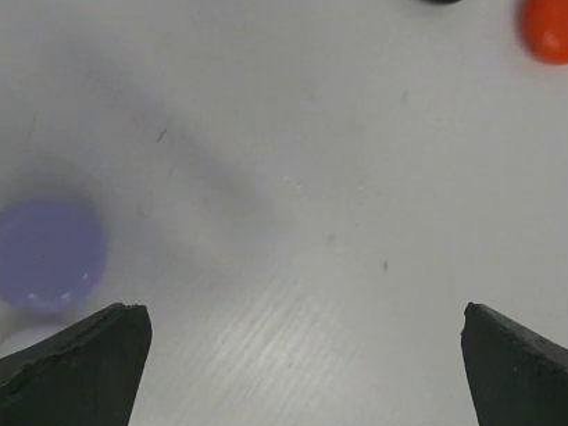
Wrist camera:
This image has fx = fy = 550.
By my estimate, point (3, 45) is 9.4 inches from the camera.
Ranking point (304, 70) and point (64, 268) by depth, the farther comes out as point (304, 70).
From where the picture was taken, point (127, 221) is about 10.0 inches away.
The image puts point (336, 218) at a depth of 11.2 inches.
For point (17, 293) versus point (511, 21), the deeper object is point (511, 21).
